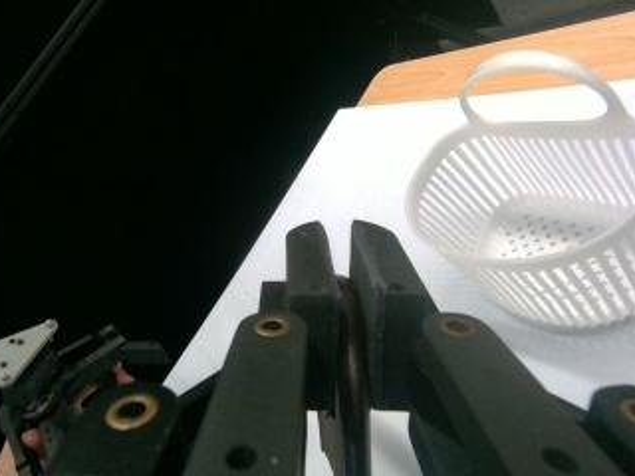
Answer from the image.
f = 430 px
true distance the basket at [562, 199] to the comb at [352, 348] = 278 mm.
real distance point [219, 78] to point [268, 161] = 283 mm.
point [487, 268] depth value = 235 mm.
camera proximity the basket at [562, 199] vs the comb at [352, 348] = The comb.
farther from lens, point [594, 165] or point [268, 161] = Point [268, 161].
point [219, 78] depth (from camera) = 1198 mm.
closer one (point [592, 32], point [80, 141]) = Point [592, 32].
